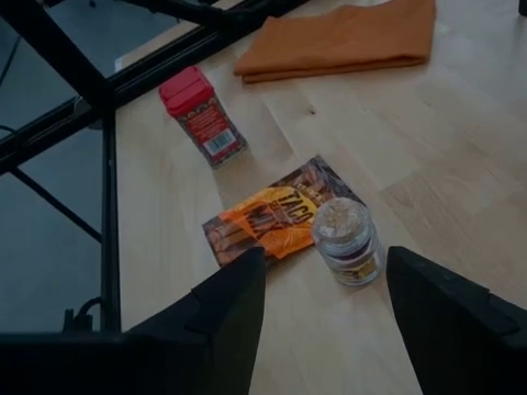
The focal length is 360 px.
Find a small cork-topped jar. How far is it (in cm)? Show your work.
Pixel: (344, 230)
Opposite edges: (321, 252), (374, 230)
Span in pixels = sqrt((374 - 321)^2 + (252 - 230)^2) = 57 px
Actual span ≈ 3.7 cm
Depth = focal length * actual span / span in pixels = 360 * 3.7 / 57 = 23.4 cm
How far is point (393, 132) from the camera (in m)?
0.33
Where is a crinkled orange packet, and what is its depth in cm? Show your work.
Pixel: (268, 223)
Opposite edges: (216, 258), (344, 182)
Span in pixels = sqrt((344 - 216)^2 + (258 - 182)^2) = 149 px
Actual span ≈ 12.5 cm
Depth = focal length * actual span / span in pixels = 360 * 12.5 / 149 = 30.2 cm
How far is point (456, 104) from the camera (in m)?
0.32
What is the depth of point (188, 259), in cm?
32.3
